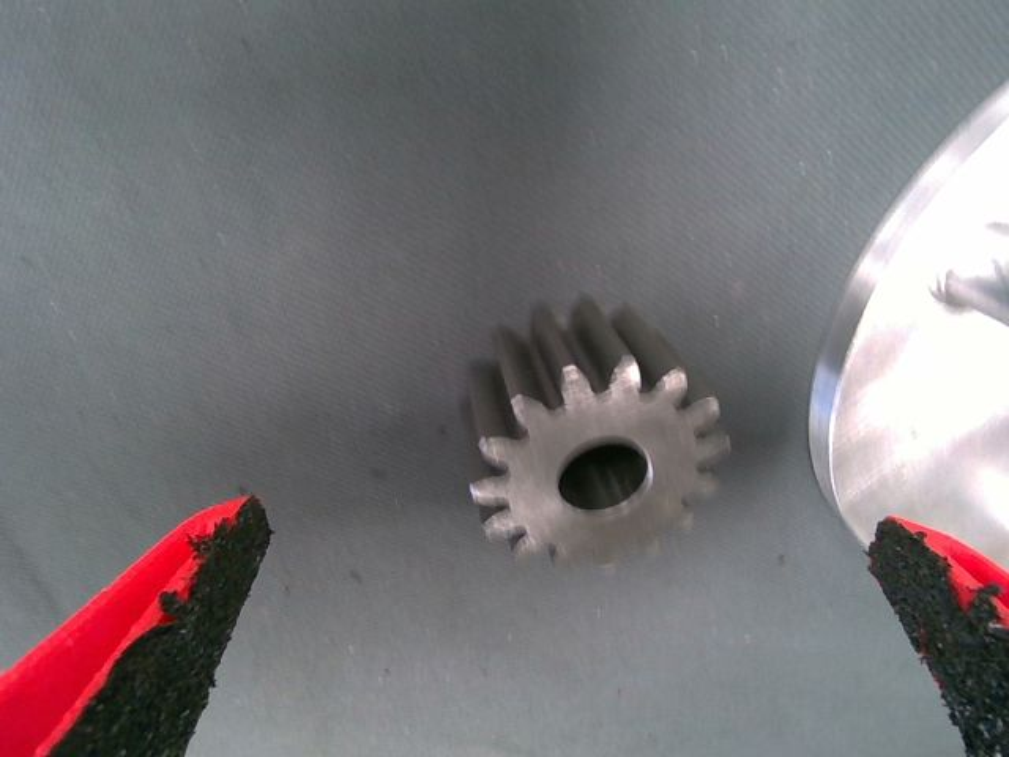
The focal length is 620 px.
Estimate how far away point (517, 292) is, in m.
0.11
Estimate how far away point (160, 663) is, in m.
0.07
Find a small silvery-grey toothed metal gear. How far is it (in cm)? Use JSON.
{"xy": [601, 442], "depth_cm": 9.6}
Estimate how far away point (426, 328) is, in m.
0.11
